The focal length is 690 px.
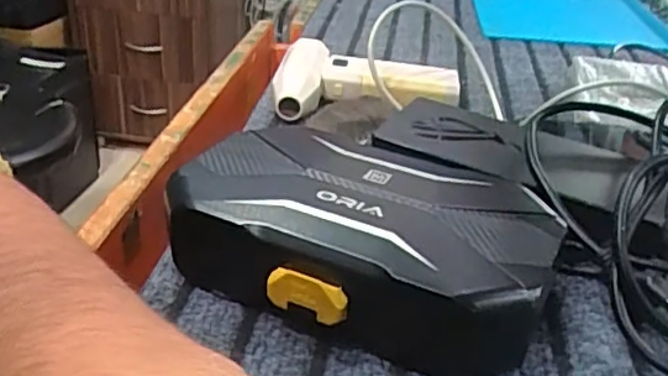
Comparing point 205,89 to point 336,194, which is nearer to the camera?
point 336,194

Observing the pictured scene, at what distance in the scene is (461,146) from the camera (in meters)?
0.412

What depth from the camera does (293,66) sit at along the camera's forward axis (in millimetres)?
516

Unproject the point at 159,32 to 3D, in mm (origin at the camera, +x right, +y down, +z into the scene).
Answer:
(-497, -443, 1982)

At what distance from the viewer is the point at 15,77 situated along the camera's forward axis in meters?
1.812

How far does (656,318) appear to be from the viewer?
0.322 m

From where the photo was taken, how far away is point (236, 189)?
329 mm

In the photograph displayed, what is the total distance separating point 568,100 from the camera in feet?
1.432

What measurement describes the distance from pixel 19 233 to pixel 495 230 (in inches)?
7.73

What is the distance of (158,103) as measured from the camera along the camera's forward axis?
2.110 m

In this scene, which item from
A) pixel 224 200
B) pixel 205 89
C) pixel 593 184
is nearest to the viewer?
pixel 224 200

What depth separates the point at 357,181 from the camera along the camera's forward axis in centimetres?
33.6

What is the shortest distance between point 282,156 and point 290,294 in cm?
8.9

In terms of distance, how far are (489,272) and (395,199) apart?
6.1 cm

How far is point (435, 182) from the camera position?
346 mm

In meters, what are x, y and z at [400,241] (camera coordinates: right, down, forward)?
(0.028, 0.023, 0.292)

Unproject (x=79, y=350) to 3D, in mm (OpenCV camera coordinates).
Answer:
(-56, 36, 153)

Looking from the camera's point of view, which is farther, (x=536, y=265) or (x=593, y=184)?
(x=593, y=184)

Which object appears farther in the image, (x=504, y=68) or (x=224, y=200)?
(x=504, y=68)

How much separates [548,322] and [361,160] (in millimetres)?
121

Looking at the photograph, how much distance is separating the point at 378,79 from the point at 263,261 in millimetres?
248

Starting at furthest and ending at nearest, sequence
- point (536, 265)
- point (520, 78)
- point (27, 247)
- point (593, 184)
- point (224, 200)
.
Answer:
point (520, 78) → point (593, 184) → point (224, 200) → point (536, 265) → point (27, 247)

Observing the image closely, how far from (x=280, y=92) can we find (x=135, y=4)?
1605mm
